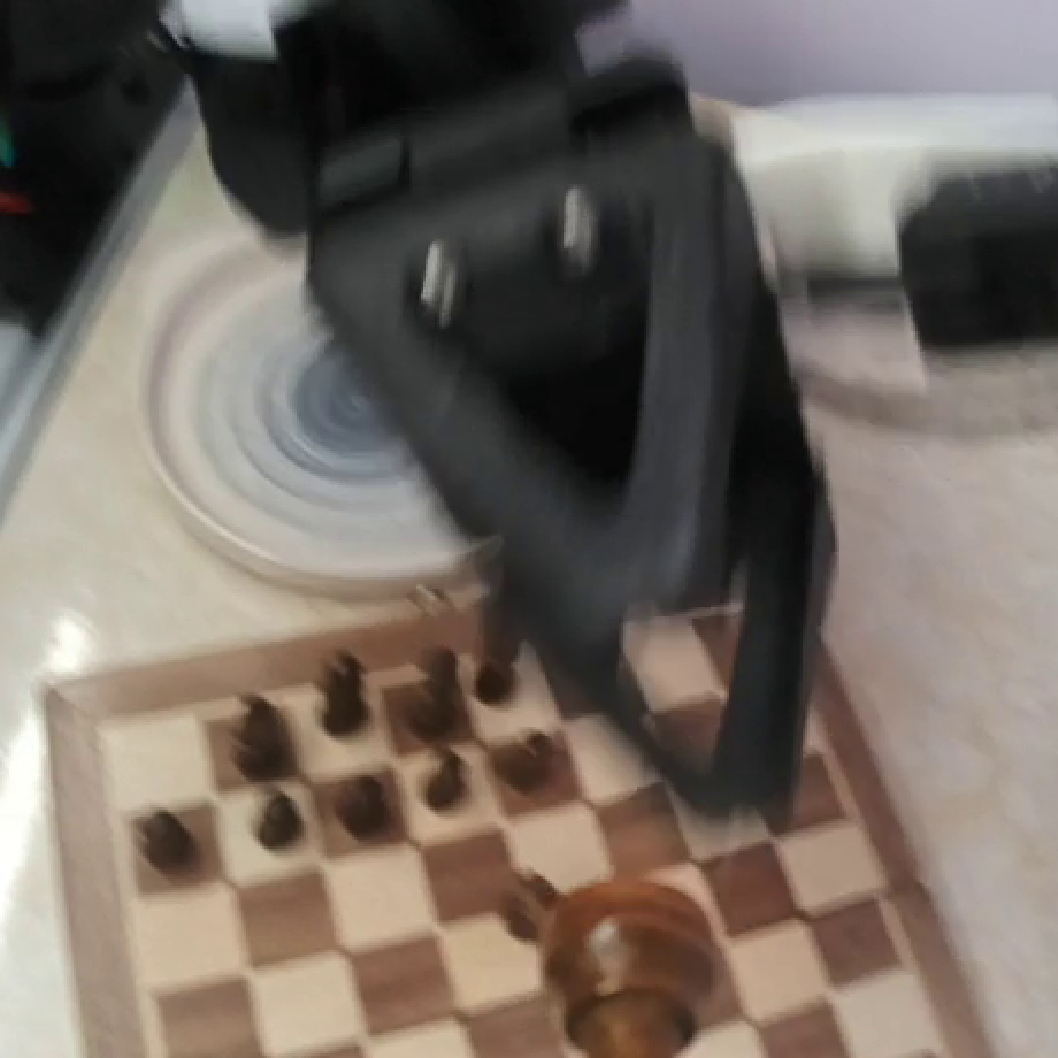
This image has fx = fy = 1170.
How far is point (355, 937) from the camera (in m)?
0.36
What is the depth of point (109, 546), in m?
0.43
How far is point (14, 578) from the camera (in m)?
0.42
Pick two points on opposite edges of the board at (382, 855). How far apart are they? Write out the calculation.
Real size ~ 29.3 cm
Endpoints: (60, 855), (909, 855)
Size in pixels = 909 - 60 = 849 px
